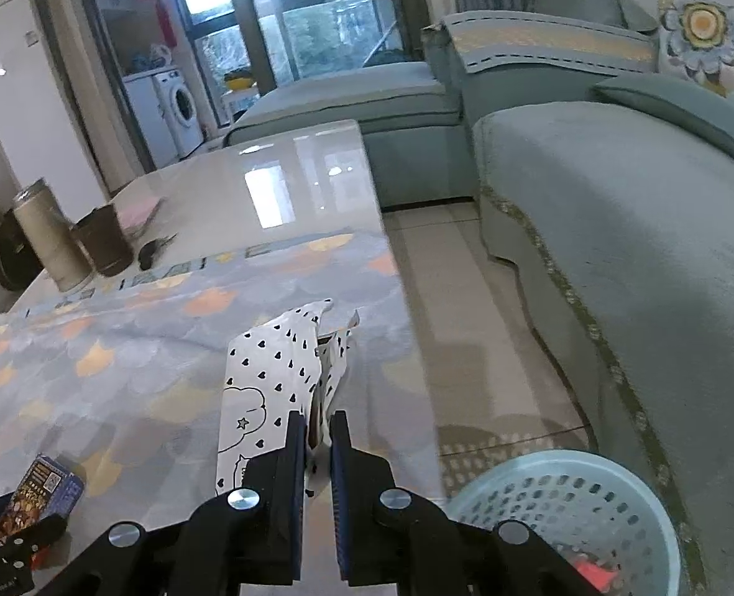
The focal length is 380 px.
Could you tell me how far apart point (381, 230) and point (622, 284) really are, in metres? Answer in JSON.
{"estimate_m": 0.323}
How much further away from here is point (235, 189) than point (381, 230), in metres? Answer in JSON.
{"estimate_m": 0.212}
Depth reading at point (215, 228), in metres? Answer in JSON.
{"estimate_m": 0.517}
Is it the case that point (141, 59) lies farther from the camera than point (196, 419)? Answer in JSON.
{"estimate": true}
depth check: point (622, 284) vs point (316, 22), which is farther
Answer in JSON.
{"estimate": "point (316, 22)"}
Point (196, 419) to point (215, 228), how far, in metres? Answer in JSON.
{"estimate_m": 0.341}
